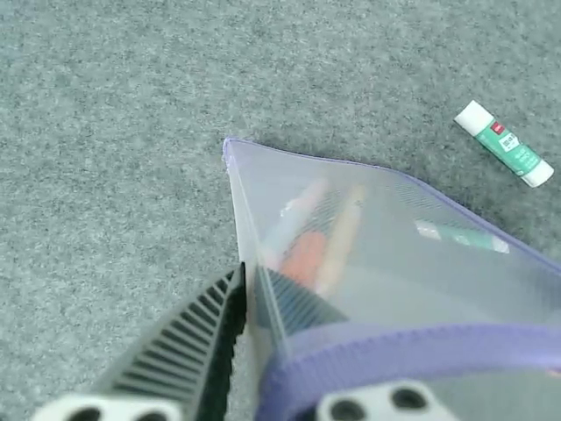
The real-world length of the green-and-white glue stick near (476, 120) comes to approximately 3 inches.
